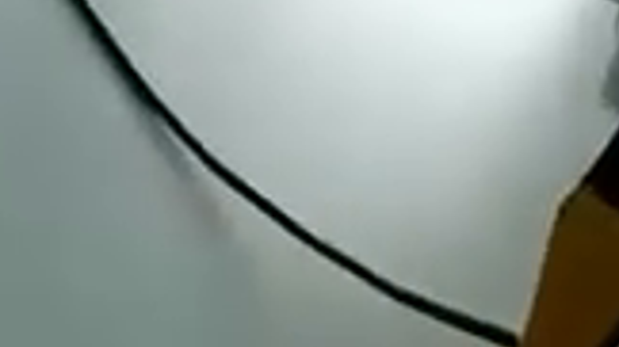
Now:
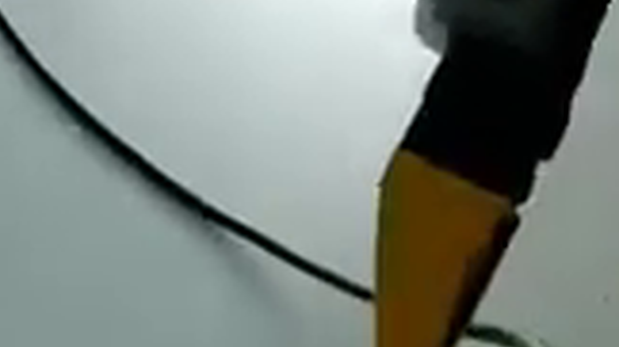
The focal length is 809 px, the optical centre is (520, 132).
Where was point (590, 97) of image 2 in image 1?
hidden
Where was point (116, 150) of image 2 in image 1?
[150, 116]
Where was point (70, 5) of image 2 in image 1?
out of view
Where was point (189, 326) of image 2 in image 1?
[196, 297]
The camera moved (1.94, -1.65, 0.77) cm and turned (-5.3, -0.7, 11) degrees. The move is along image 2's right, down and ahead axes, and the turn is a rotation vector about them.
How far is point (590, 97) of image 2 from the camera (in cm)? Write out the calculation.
Same point in image 1: hidden, so can't triangulate
Depth ≈ 57.1 cm
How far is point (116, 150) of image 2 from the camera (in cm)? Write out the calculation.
Same point in image 1: (150, 116)
Lens distortion: too large to triangulate
Depth ≈ 35.8 cm
